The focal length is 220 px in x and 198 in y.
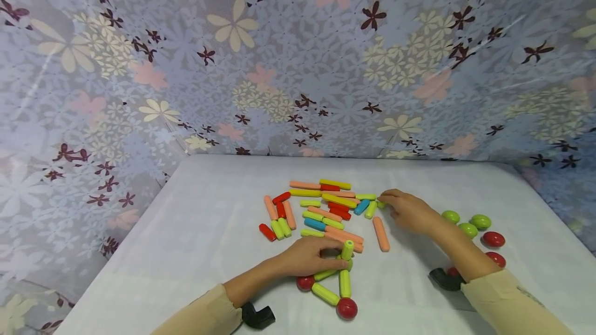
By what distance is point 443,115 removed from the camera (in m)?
0.50

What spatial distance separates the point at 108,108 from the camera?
18.75 inches

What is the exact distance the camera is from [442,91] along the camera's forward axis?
0.46m

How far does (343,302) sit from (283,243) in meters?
0.17

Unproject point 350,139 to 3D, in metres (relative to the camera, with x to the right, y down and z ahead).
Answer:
(0.165, -0.086, 0.629)

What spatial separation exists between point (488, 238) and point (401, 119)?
330mm

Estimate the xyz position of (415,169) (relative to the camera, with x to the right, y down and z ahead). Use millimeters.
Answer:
(364, 9, 660)

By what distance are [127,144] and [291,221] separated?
44.2 cm

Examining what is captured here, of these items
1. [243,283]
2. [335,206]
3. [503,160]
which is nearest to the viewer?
[243,283]

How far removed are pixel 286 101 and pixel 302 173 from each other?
256mm

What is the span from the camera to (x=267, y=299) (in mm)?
415

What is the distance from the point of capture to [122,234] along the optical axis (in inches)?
23.16

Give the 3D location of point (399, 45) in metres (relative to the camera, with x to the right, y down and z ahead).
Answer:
(0.192, -0.239, 0.399)

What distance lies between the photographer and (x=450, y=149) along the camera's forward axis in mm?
596

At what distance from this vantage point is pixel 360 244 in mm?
484

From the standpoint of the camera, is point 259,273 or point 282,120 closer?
point 259,273

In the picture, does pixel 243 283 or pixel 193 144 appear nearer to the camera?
pixel 243 283

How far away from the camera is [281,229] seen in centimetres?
52.4

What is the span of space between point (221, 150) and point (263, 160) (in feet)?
0.48

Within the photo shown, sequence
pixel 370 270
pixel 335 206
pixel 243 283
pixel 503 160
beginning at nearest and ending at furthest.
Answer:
1. pixel 243 283
2. pixel 370 270
3. pixel 335 206
4. pixel 503 160

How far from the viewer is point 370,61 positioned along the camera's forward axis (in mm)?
406

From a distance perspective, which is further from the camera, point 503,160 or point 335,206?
point 503,160

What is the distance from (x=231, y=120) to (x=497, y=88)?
0.62 m
